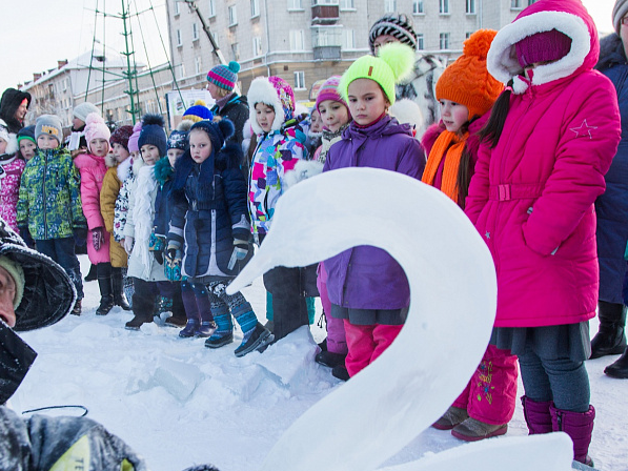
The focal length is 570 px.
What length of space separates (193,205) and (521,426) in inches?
110

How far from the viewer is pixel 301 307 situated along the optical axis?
4190 mm

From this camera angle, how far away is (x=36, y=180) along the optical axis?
5650 millimetres

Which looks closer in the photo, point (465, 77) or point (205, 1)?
point (465, 77)

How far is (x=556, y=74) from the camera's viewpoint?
7.60 ft

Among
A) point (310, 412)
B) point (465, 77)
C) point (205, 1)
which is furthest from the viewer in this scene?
point (205, 1)

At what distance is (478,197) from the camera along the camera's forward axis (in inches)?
103

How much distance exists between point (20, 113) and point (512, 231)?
6648 mm

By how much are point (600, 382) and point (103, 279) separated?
4607mm

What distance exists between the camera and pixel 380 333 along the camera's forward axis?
301cm

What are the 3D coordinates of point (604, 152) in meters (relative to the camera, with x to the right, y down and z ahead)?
(1.06, -0.30, 2.21)

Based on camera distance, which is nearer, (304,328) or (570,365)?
(570,365)

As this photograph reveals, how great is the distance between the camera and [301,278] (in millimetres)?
4235

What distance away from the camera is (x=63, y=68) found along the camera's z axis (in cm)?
4226

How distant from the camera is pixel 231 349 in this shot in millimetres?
4284

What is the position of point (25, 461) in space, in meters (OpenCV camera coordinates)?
(-0.46, 0.36, 0.85)

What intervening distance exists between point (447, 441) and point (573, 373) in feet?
2.43

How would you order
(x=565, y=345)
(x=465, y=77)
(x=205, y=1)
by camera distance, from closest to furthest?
1. (x=565, y=345)
2. (x=465, y=77)
3. (x=205, y=1)

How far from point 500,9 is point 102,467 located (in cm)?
3483

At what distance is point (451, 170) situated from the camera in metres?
2.88

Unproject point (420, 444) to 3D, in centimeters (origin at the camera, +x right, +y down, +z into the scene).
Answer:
(52, 102, 275)

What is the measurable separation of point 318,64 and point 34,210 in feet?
79.3

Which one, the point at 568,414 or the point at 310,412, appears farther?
the point at 568,414
